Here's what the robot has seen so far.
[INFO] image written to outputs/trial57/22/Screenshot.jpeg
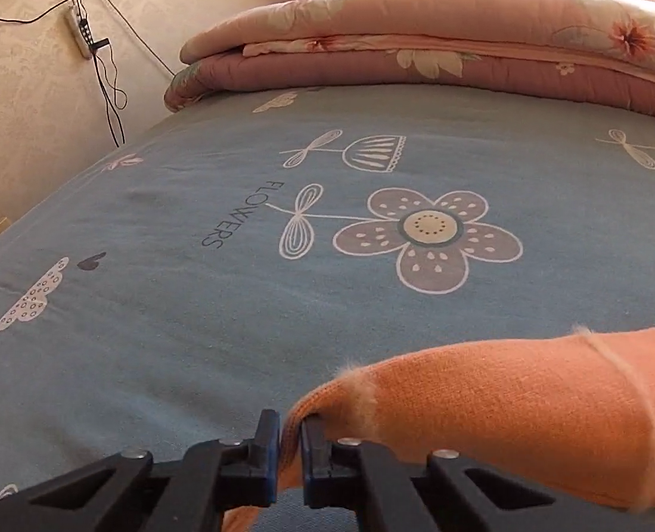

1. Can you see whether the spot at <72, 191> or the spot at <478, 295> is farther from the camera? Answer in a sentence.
The spot at <72, 191> is further away.
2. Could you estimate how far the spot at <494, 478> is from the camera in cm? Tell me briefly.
8.0 centimeters.
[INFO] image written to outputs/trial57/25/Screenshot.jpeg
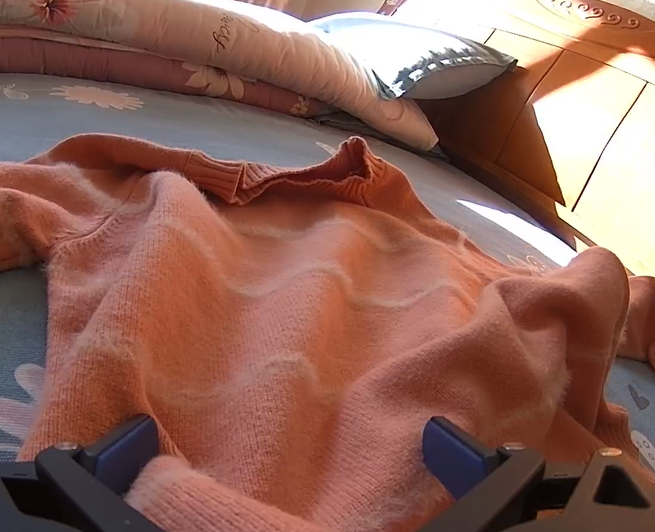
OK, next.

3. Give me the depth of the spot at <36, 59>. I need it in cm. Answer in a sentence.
I'd estimate 61.8 centimeters.
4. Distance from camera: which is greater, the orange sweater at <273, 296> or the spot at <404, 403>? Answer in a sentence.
The orange sweater at <273, 296> lies farther out.
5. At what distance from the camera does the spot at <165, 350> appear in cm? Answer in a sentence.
The camera is 16.6 centimeters from the spot at <165, 350>.
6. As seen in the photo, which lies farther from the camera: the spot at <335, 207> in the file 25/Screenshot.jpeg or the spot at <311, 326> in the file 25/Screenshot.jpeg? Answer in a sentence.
It would be the spot at <335, 207> in the file 25/Screenshot.jpeg.
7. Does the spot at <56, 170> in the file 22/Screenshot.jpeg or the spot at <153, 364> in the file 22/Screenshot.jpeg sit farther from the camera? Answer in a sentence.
My answer is the spot at <56, 170> in the file 22/Screenshot.jpeg.
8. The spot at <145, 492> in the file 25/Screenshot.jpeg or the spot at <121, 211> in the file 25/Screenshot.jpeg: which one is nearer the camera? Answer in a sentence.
The spot at <145, 492> in the file 25/Screenshot.jpeg is closer.
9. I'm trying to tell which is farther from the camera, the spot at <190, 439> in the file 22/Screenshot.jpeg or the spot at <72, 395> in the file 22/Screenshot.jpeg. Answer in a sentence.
I think the spot at <72, 395> in the file 22/Screenshot.jpeg.
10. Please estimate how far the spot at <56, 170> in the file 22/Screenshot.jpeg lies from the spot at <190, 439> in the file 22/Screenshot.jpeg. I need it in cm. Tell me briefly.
Roughly 134.1 centimeters.
